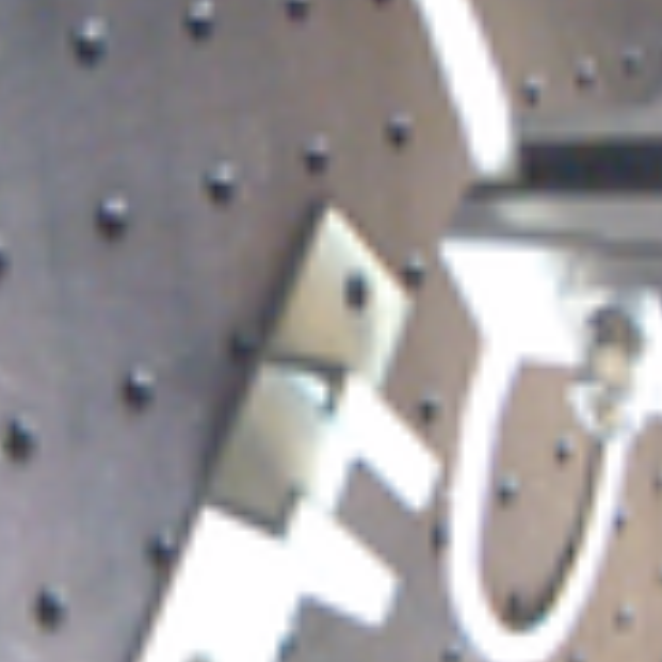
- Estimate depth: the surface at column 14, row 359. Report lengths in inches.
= 6.5
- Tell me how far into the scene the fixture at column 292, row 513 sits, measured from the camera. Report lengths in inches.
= 6.8
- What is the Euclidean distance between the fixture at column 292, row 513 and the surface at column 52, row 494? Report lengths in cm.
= 4.2
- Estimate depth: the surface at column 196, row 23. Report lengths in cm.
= 18.9
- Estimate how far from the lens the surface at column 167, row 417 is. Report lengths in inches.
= 7.3
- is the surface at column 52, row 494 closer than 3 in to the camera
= No
